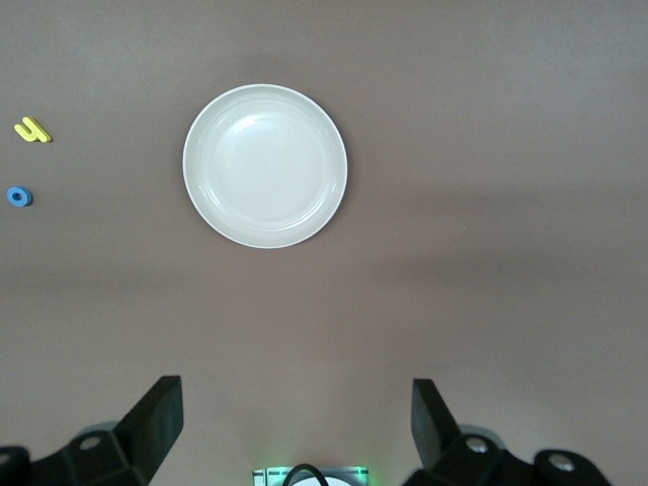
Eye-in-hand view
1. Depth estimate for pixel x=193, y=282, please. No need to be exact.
The depth is 55 centimetres.
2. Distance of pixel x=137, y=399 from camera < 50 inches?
yep
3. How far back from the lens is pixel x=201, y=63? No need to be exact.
Its depth is about 46 centimetres.
